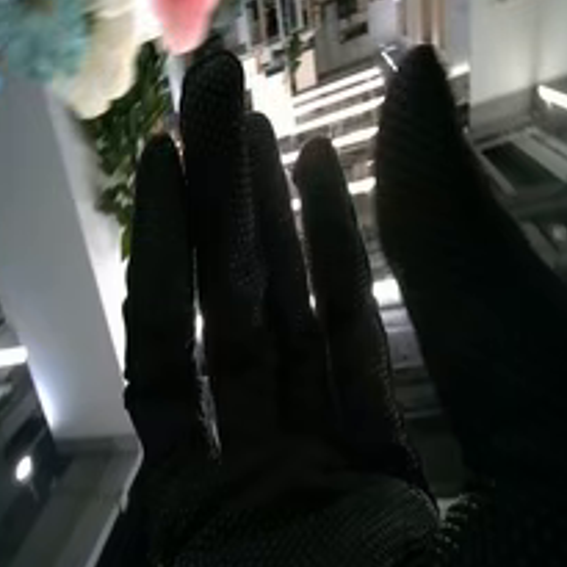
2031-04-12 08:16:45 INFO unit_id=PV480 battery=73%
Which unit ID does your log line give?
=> The log line gives the unit ID PV480.
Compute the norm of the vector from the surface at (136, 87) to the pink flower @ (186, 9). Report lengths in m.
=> Straight line: 2.452 metres.
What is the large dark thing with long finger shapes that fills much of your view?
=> It is a black glove-like hand with its fingers pointing up.
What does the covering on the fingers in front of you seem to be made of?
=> It seems to be made of a textured, mesh-like fabric.
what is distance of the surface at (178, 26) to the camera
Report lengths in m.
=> 0.195 metres.
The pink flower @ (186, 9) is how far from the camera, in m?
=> 0.192 metres.
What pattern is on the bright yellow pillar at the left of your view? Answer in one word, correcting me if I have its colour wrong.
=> White
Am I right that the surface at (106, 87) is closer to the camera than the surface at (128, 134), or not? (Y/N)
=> Y
